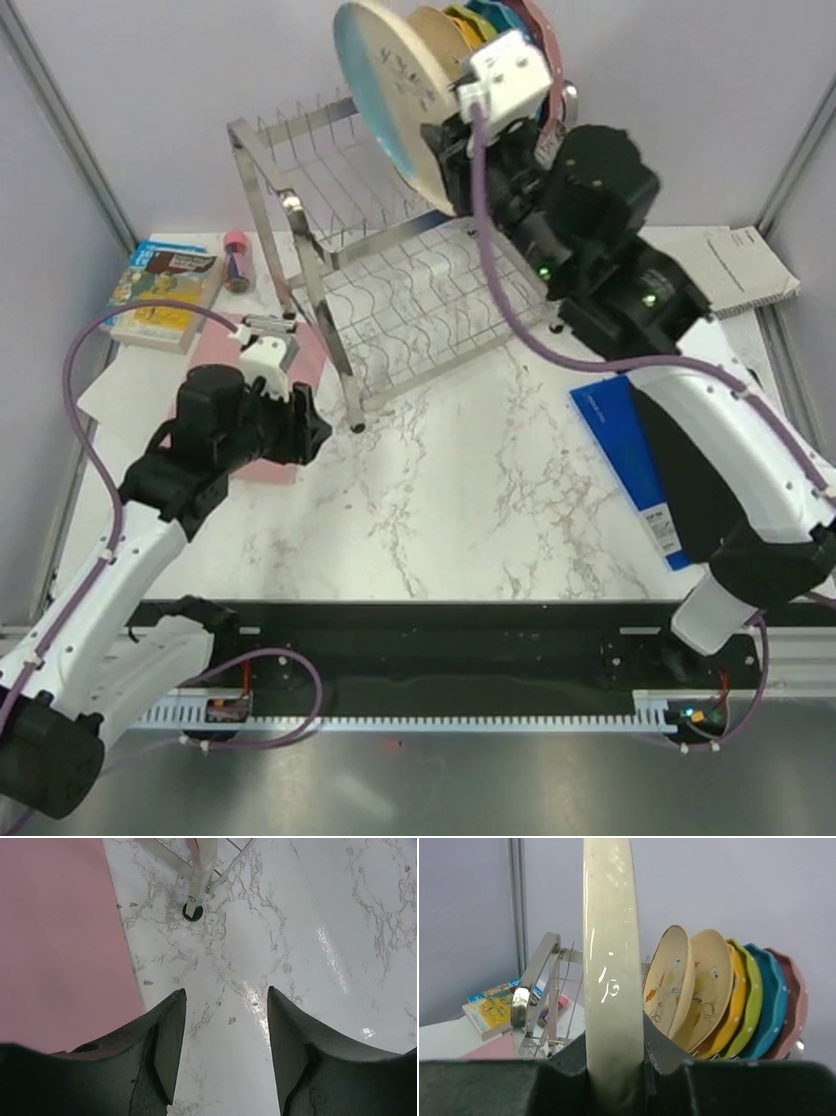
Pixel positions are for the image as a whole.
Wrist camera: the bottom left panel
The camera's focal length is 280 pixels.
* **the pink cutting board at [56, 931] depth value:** 28.7cm.
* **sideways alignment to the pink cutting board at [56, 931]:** 18.0cm to the left.
